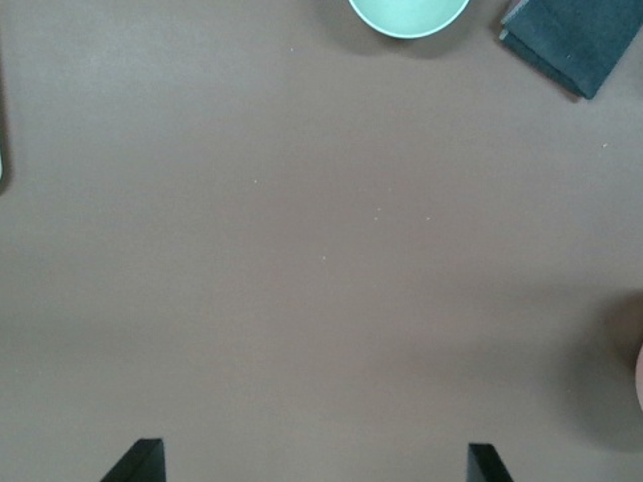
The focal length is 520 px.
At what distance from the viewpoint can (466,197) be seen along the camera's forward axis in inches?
20.88

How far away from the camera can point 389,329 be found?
1.840 feet

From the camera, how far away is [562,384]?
560 millimetres

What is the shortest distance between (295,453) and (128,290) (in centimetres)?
26.7

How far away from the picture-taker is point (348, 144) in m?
0.528

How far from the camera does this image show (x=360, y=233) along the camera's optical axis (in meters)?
0.544

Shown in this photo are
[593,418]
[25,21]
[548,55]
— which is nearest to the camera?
[548,55]

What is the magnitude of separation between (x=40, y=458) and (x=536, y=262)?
61.7 cm

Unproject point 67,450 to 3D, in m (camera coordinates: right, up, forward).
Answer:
(-0.300, -0.249, 0.611)

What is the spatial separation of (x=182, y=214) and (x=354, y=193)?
18.1 cm

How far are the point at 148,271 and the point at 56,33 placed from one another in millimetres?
249

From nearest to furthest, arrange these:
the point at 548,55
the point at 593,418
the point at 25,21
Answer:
1. the point at 548,55
2. the point at 25,21
3. the point at 593,418

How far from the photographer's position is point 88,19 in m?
0.523

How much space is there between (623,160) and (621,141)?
0.019 m

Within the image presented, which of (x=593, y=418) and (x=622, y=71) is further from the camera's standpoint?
(x=593, y=418)

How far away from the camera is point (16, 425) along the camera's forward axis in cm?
60.9

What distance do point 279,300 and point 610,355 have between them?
14.79 inches

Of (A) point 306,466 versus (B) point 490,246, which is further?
(A) point 306,466

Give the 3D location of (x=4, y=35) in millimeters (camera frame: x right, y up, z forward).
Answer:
(-309, 201, 531)

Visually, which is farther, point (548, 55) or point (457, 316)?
point (457, 316)

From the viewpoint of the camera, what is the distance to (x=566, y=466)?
0.578m

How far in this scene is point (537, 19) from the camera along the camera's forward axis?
475 mm

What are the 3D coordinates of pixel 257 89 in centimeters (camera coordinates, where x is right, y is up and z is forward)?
(-6.3, 15.0, 52.5)
